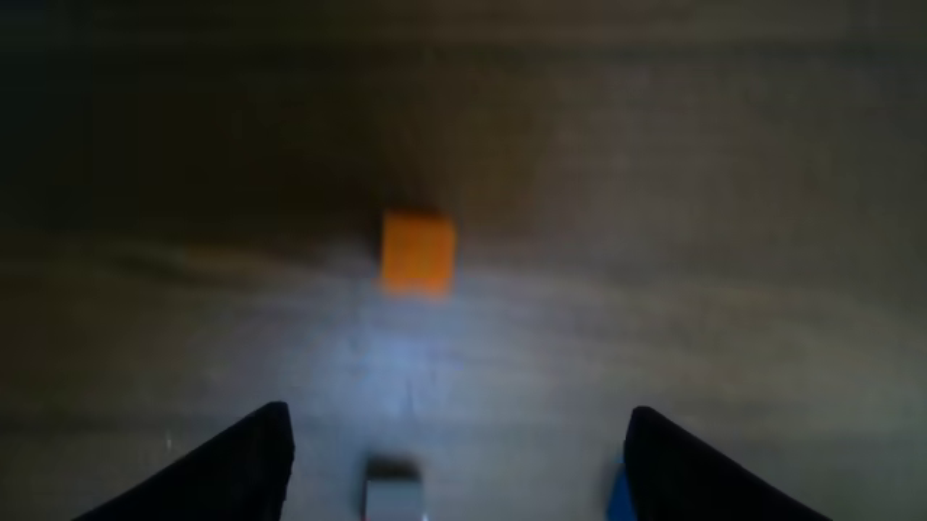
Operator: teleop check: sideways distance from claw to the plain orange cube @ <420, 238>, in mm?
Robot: left 15
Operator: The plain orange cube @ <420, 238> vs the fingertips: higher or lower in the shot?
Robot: higher
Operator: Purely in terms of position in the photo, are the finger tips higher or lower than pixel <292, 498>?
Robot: higher
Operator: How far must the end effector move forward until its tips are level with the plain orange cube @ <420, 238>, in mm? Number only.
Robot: 88
